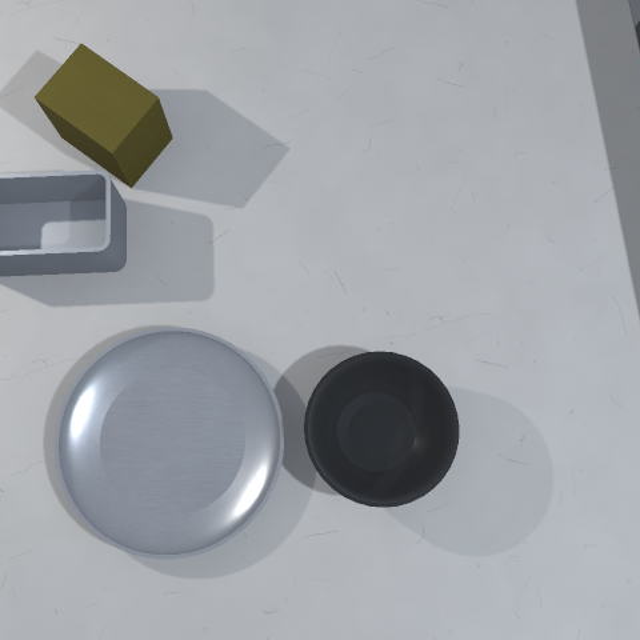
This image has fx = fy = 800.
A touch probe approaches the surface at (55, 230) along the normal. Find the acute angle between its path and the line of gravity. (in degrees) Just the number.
0
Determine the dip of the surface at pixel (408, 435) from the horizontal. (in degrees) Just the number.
7
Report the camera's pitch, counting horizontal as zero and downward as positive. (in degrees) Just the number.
78
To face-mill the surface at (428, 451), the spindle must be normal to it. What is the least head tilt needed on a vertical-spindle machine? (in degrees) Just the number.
50
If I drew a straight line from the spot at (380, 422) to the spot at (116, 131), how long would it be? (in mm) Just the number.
306
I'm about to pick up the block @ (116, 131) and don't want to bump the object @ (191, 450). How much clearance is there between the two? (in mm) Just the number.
128
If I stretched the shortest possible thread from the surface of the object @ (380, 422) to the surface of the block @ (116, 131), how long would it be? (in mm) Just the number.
232
